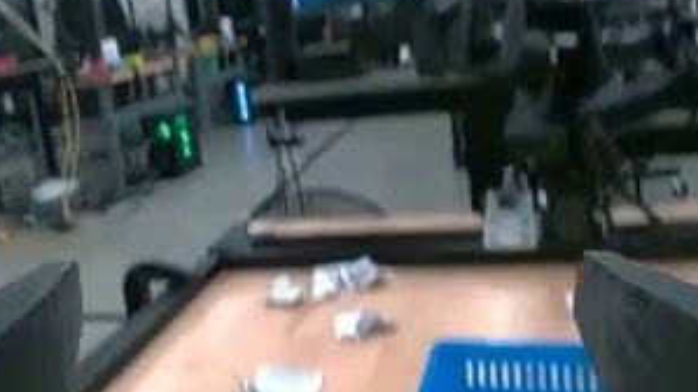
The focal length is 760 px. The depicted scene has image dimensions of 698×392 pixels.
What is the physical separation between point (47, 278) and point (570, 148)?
2.236 feet

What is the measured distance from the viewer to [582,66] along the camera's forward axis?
2.311 feet

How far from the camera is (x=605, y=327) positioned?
0.104m

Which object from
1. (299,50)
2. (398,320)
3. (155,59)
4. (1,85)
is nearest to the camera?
(398,320)

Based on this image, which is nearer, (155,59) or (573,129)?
(573,129)

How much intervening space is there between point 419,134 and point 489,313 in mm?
4128

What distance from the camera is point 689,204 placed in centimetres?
82.8

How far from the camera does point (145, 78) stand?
4819mm

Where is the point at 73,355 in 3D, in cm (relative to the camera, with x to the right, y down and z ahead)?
(-3.7, 2.2, 9.9)

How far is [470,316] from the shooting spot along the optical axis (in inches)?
25.98

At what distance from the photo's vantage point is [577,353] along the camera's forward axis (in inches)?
18.46

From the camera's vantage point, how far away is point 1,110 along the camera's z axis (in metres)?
4.488

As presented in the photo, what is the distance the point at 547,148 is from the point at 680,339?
65.5 cm

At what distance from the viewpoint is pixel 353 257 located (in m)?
0.812

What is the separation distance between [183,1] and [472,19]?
15.924ft

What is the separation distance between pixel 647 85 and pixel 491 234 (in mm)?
236

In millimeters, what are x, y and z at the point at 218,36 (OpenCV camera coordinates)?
(-930, -1129, 5212)

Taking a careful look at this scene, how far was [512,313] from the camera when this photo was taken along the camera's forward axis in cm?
65.8

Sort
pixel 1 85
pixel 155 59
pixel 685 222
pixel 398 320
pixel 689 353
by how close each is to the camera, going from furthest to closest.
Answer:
pixel 155 59, pixel 1 85, pixel 685 222, pixel 398 320, pixel 689 353

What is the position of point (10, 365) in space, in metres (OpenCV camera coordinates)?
(-0.037, 0.019, 0.080)

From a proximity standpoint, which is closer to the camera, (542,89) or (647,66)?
(542,89)

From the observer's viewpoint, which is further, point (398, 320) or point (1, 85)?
point (1, 85)

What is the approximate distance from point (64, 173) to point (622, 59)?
403.9 centimetres
